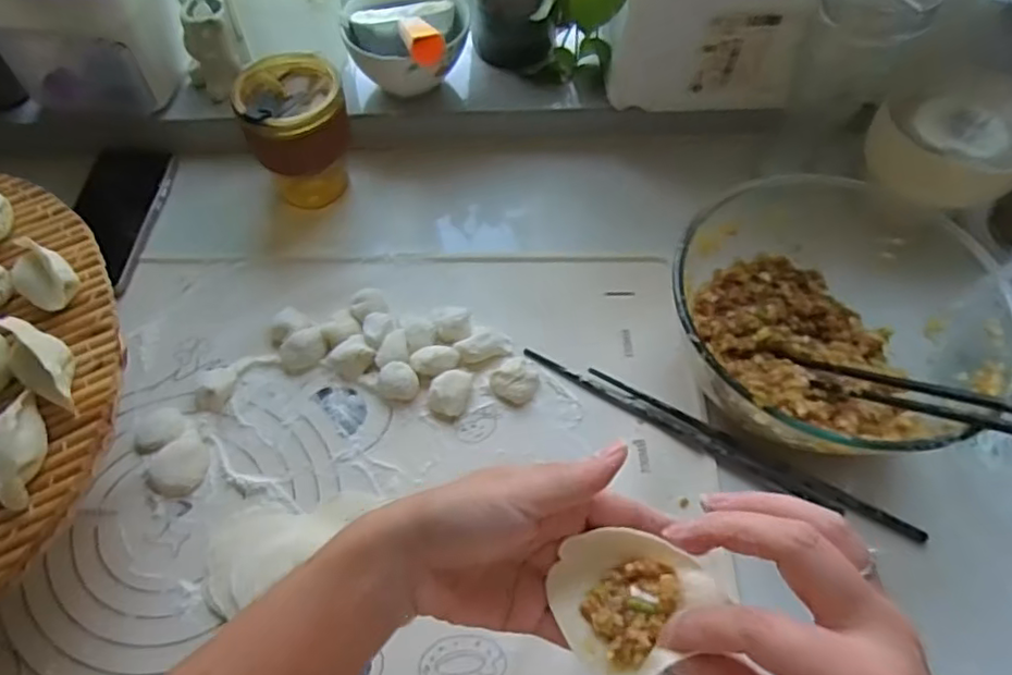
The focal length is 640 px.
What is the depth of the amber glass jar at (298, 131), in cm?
55.5
